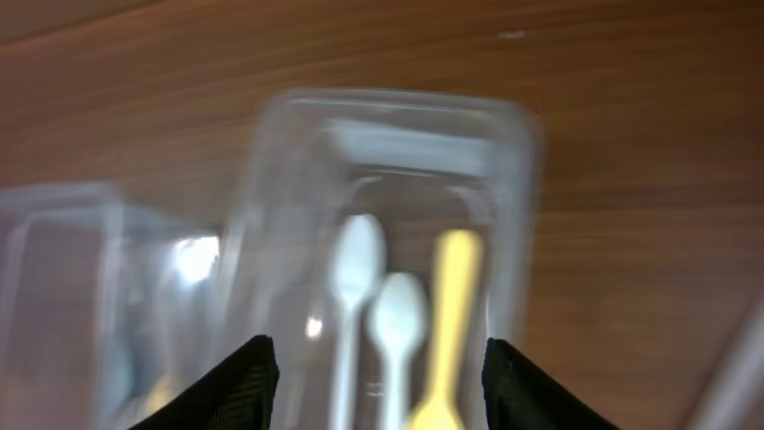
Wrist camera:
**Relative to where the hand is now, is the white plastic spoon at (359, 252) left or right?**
Left

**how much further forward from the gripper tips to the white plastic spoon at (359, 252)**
16.0cm

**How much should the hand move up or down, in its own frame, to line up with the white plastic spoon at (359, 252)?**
Down: 6.4cm

